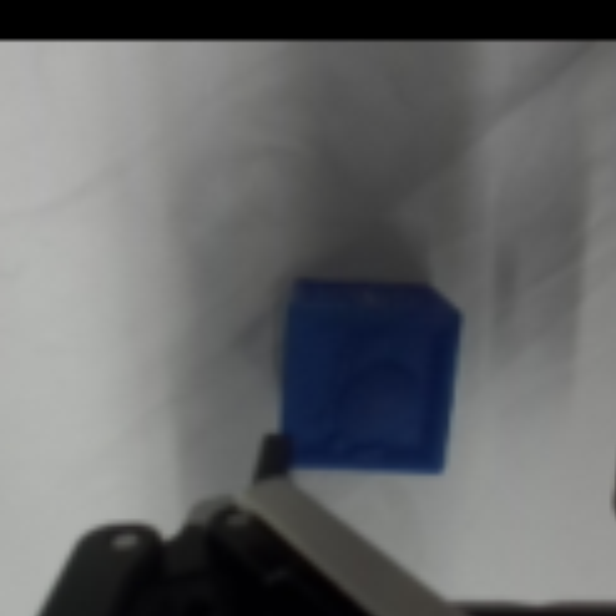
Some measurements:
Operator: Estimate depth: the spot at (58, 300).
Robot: 239 millimeters
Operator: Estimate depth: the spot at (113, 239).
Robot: 236 millimeters
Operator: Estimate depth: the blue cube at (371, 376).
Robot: 193 millimeters
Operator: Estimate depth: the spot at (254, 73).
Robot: 225 millimeters
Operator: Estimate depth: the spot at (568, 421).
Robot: 246 millimeters
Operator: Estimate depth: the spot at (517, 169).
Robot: 230 millimeters
